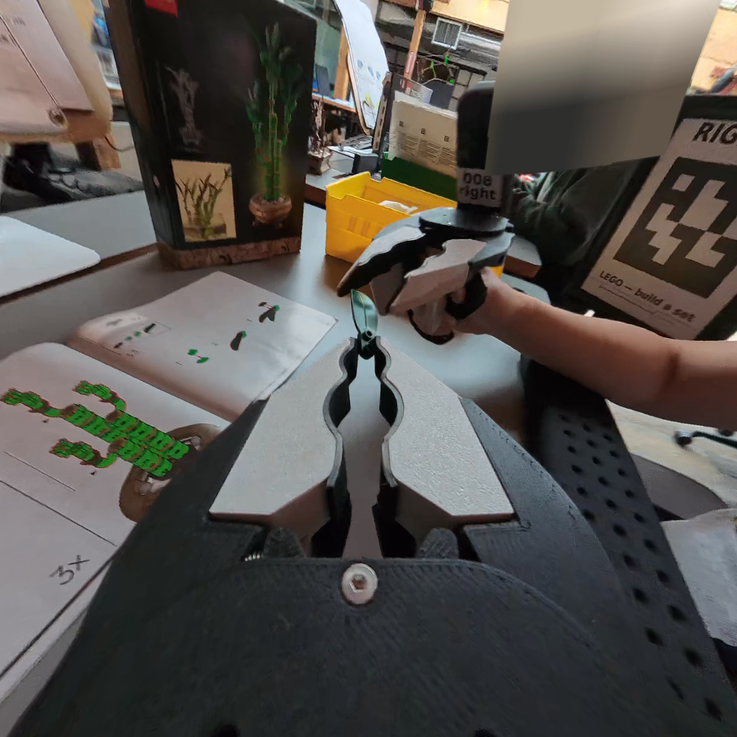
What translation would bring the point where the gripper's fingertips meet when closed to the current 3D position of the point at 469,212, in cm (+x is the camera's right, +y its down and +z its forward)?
(8.9, -12.2, 11.7)

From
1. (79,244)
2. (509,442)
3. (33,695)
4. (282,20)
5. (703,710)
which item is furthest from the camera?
(79,244)

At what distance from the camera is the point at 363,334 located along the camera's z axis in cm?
15.0

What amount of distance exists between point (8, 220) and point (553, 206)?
3.462 feet

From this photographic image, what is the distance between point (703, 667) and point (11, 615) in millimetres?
362

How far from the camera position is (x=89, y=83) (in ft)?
0.967

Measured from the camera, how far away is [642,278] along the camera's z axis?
0.512m

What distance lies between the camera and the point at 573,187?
0.782 metres

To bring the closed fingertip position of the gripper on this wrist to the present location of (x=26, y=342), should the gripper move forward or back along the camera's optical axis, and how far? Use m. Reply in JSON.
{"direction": "forward", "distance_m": 0.106}

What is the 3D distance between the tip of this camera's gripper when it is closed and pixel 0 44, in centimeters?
38.2

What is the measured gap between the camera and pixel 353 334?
0.378 meters

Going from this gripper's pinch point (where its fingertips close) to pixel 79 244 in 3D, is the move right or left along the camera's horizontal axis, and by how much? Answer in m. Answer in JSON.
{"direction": "left", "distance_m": 0.357}

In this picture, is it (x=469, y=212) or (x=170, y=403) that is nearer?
(x=170, y=403)

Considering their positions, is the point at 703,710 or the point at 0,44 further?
the point at 0,44

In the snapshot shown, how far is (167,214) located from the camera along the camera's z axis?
0.349 metres

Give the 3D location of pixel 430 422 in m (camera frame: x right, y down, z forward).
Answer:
(0.017, 0.015, 0.087)

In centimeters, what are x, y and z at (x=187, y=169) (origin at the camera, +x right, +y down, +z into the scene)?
(-19.7, -21.6, 33.5)

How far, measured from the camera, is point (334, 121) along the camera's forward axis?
4446 mm

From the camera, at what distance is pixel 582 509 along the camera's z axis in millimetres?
236

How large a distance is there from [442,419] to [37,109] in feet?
1.360

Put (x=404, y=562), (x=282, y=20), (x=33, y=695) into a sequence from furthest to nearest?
(x=282, y=20) > (x=33, y=695) > (x=404, y=562)

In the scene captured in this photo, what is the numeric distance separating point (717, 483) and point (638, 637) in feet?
6.812

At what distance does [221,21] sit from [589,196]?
0.832m

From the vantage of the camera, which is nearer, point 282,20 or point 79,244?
point 282,20

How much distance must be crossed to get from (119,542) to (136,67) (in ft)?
1.254

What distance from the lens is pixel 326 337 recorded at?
14.18 inches

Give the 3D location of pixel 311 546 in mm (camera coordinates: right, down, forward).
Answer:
(-35, 110, 192)
